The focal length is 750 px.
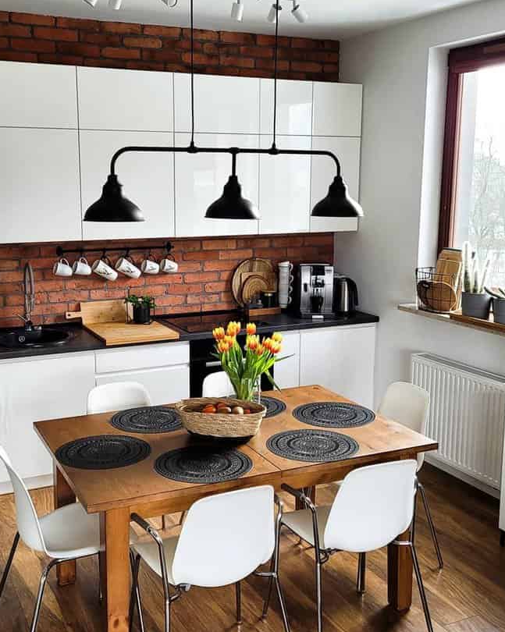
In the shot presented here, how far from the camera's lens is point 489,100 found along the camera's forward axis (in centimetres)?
447

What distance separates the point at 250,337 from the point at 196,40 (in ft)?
8.67

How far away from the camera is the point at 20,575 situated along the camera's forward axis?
3.49m

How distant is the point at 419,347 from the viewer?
4.93 meters

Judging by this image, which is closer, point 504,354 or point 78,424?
point 78,424

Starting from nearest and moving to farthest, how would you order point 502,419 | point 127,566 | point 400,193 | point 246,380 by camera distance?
point 127,566 → point 246,380 → point 502,419 → point 400,193

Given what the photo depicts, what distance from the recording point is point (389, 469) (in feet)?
9.03

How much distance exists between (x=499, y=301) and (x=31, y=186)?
2679 mm

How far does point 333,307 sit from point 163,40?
2133mm

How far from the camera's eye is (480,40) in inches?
172

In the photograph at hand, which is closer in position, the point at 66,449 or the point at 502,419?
the point at 66,449

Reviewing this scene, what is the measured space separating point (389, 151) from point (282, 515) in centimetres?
281

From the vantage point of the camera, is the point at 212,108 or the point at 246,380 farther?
the point at 212,108

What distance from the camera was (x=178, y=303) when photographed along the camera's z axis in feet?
17.1

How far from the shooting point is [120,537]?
2.64 metres

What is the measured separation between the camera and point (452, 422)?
451cm

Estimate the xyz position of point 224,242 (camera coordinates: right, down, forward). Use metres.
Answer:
(-0.20, -0.51, 5.27)

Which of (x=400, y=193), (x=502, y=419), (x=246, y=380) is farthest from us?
(x=400, y=193)

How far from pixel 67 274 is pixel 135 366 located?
2.42 ft

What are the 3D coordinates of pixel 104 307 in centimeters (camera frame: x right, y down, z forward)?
(-97, -5, 492)

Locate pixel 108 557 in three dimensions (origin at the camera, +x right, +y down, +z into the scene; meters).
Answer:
(-0.51, 0.85, 2.62)

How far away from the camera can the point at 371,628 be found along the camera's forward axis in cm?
313

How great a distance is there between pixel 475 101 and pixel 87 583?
3.48 metres
